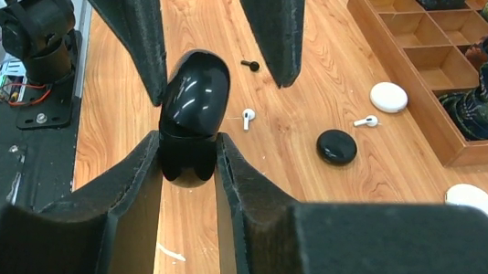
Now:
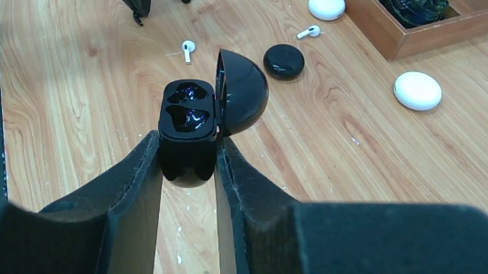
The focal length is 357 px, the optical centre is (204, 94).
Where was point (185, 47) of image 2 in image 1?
[245, 114]
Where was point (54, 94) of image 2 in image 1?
[123, 136]
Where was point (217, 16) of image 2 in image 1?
[279, 89]
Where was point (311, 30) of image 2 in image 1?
[368, 120]
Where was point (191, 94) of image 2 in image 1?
moved
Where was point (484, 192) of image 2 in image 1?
out of view
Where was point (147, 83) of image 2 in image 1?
hidden
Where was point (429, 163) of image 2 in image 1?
out of view
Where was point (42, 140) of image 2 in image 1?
hidden
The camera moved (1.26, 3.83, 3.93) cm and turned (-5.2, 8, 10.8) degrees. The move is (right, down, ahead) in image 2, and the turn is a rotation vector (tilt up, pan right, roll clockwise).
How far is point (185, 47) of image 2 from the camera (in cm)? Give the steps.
Same point in image 1: (245, 114)
Lens distortion: small
Without the rotation = (245, 114) rotated by (5.2, -8, -10.8) degrees = (195, 78)
Shift in y = 78 - 47 = 31 px
Pixels from centre = 78 - 94 = -16 px
Depth = (focal length × move down - pixels from centre × move ahead) / shift = (357 × 3.83 - (-16) × 3.93) / 31 = (1367.31 - (-62.88)) / 31 = 1430.19 / 31 = 46.1 cm
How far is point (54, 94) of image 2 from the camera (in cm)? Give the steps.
Same point in image 1: (123, 136)
Lens distortion: small
Without the rotation = (123, 136) rotated by (5.2, -8, -10.8) degrees = (76, 124)
Shift in y = 124 - 94 = 30 px
Pixels from centre = 124 - 94 = 30 px
Depth = (focal length × move down - pixels from centre × move ahead) / shift = (357 × 3.83 - 30 × 3.93) / 30 = (1367.31 - 117.9) / 30 = 1249.41 / 30 = 41.6 cm
